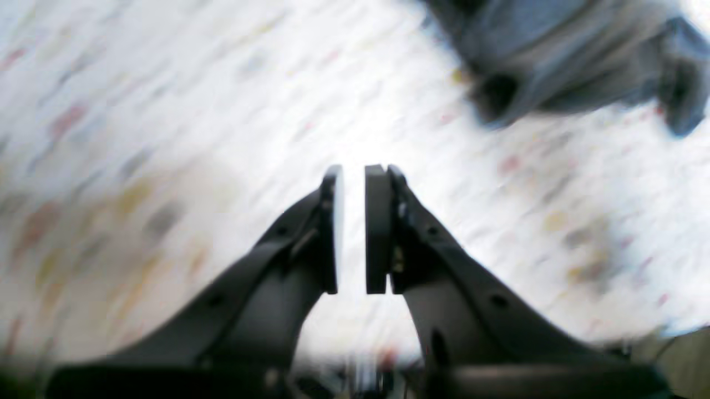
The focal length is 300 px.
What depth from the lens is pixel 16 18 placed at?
185mm

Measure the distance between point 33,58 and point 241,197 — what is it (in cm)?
15.6

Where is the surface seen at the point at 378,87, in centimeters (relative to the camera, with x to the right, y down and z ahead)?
(1.3, -8.8, 23.1)

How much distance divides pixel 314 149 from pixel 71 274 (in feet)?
0.53

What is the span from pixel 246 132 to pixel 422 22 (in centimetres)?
16.9

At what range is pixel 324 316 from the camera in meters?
0.19

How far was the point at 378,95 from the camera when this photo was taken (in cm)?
23.1

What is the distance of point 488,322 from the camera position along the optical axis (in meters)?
0.06

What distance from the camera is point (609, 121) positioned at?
288 mm

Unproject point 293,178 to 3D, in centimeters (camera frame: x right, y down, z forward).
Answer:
(-4.7, -1.7, 20.8)

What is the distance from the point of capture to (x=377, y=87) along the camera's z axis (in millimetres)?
231

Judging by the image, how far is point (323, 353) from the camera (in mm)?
183

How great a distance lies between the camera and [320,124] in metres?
0.22

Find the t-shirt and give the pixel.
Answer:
(554, 55)

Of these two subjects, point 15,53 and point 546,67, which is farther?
point 546,67

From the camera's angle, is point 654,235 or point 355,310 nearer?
point 355,310

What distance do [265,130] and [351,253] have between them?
104 mm
